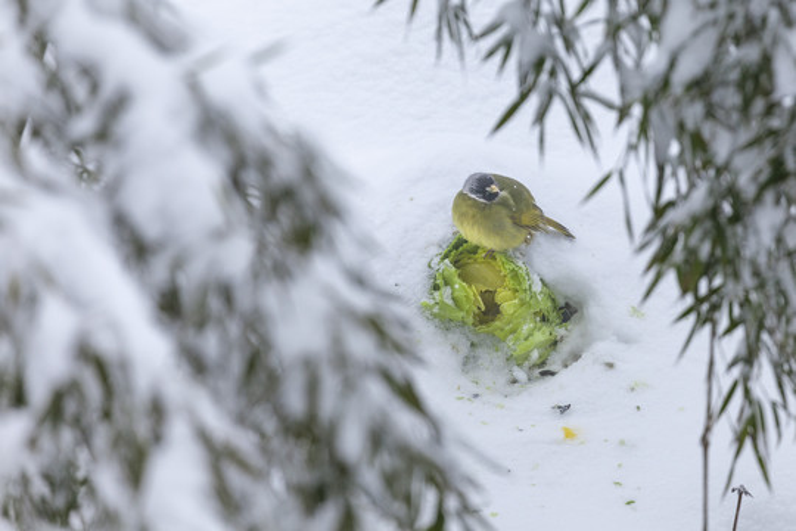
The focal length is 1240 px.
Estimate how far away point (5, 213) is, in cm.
73.7
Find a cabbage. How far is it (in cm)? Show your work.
Position in the image: (497, 300)
Opposite edges: (434, 260), (560, 338)
Apparent span = sqrt((560 - 434)**2 + (338 - 260)**2) = 148 px
Physical span ~ 17.5 cm
Depth = focal length * physical span / apparent span = 1240 * 17.5 / 148 = 146.6 cm
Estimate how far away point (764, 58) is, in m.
0.873
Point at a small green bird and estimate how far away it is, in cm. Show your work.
Position in the image: (500, 213)
Opposite edges: (454, 199), (574, 236)
Apparent span = sqrt((574 - 454)**2 + (236 - 199)**2) = 126 px
Physical span ~ 14.3 cm
Depth = focal length * physical span / apparent span = 1240 * 14.3 / 126 = 140.7 cm
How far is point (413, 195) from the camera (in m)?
1.571
